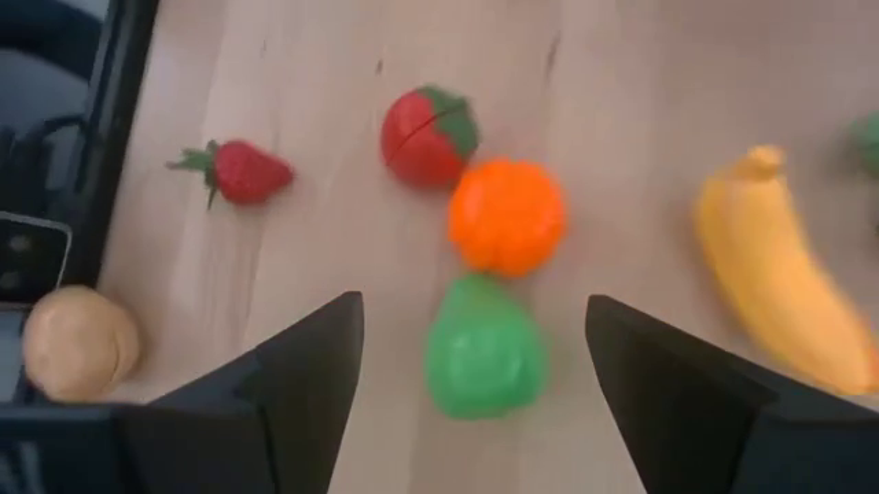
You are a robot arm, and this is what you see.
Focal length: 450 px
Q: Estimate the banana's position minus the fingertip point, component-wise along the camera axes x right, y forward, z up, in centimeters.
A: (11.8, 6.1, 0.3)
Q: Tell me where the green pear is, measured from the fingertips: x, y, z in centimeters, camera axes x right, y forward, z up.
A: (0.6, 5.7, -2.0)
